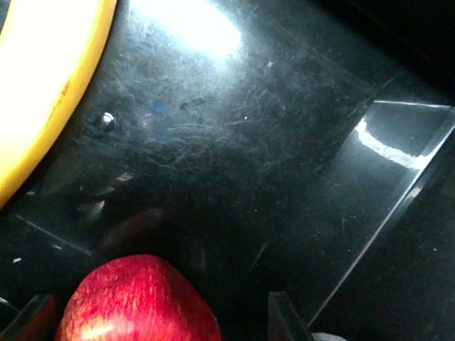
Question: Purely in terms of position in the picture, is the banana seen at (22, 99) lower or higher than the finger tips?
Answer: The banana seen at (22, 99) is higher in the picture.

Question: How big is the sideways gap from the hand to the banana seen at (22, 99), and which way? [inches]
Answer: Best guess: 2.0in to the left.

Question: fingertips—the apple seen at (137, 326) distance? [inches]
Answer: That's about 1.6in.

